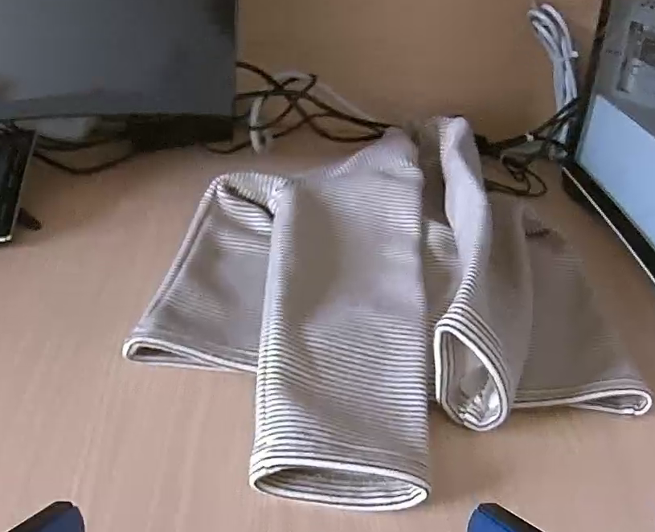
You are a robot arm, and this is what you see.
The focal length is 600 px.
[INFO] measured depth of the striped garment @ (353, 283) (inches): 16
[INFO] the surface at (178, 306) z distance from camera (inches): 15
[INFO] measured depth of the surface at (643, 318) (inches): 18
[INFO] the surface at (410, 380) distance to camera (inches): 13
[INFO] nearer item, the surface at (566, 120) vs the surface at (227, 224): surface at (227, 224)
